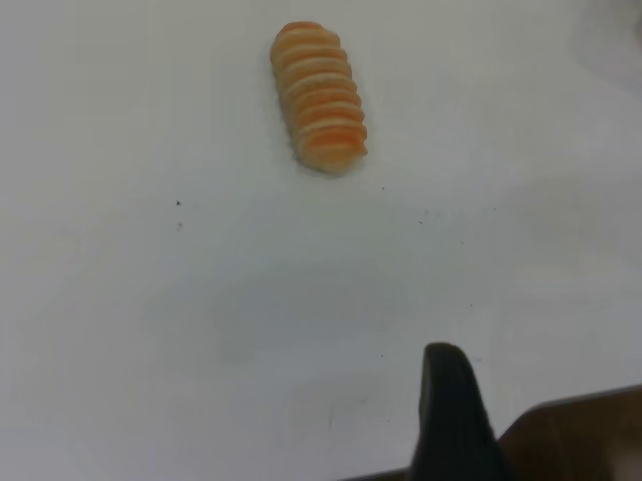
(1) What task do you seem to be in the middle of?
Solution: Possibly reaching to pick up an item
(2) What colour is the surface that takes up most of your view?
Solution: Pale grey or off-white
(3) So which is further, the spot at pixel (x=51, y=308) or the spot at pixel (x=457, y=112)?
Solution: The spot at pixel (x=457, y=112).
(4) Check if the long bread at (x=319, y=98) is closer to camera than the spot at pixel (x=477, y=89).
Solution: Yes.
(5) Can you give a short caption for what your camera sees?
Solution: Ridged bread-like item on a pale surface
